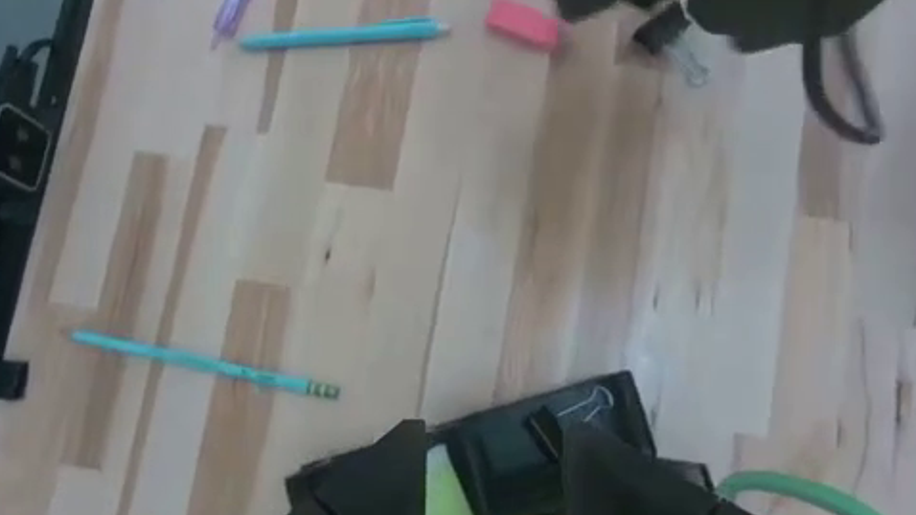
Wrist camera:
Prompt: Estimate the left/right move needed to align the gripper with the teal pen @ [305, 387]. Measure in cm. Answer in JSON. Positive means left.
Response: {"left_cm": 9}

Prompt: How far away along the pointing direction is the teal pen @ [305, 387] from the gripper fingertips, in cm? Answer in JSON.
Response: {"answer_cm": 26}

